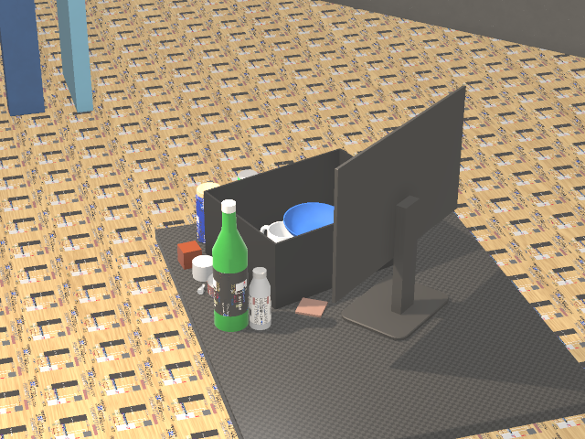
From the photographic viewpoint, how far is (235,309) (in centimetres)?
286.7

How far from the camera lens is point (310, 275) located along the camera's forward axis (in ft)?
9.813

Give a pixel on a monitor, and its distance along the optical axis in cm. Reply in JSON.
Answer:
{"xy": [394, 217], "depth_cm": 283.0}

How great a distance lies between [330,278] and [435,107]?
478mm

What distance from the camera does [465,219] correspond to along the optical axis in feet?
16.079

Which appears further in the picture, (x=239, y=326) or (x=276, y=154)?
(x=276, y=154)

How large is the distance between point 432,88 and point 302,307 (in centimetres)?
313.5

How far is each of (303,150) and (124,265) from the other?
1.100 metres

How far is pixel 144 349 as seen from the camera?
163.93 inches

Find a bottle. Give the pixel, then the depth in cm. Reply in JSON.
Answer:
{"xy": [260, 300], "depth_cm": 286.2}

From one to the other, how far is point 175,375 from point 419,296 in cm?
126.4

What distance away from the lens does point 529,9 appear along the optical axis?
630.1 cm

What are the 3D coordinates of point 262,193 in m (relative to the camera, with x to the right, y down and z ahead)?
(-0.072, -0.063, 3.206)

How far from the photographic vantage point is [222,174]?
5.207 meters

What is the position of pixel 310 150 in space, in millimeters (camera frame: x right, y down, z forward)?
(73, -282, 5393)

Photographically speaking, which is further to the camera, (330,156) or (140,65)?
(140,65)

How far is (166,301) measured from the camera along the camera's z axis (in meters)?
4.408

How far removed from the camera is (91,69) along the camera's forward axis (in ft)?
20.078

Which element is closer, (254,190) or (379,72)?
(254,190)
